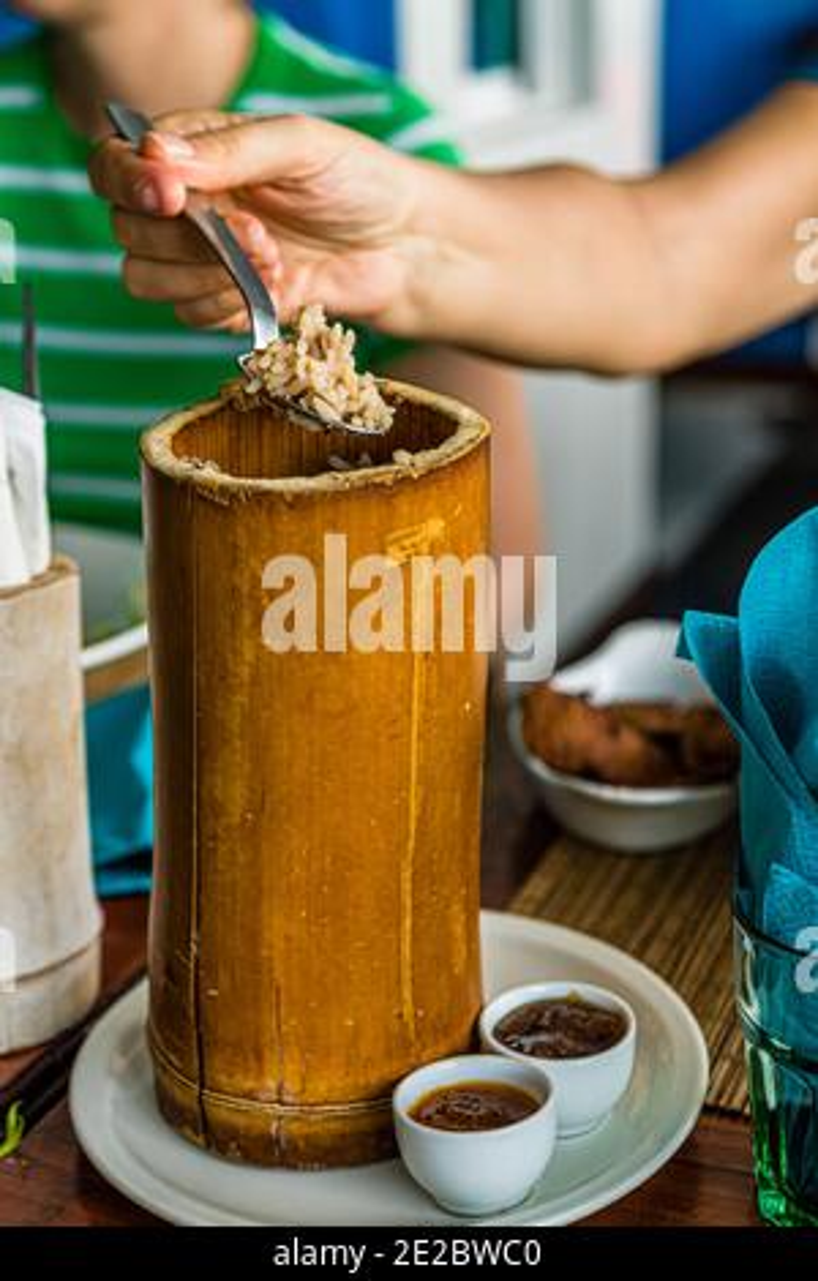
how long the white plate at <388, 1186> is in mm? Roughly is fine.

228 millimetres

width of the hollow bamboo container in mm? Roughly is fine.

113 millimetres

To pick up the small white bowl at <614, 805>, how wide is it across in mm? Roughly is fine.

101 millimetres

